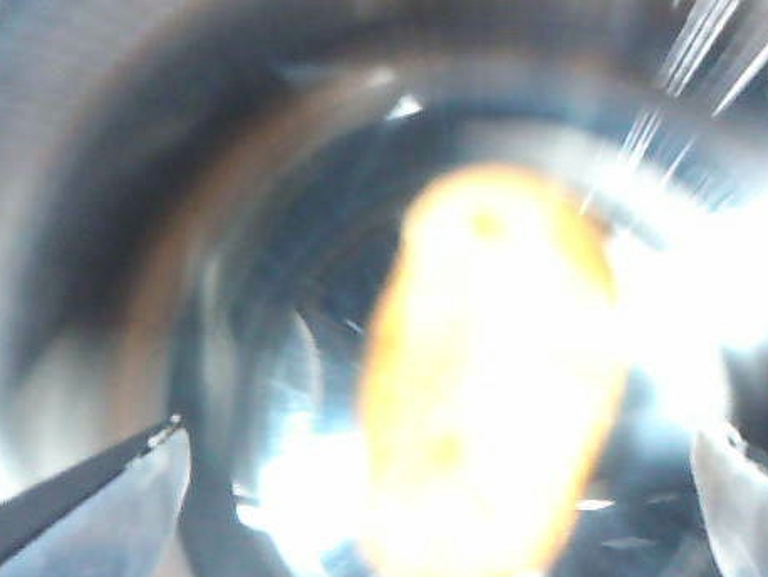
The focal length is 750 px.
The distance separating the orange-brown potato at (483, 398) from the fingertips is 23 millimeters.
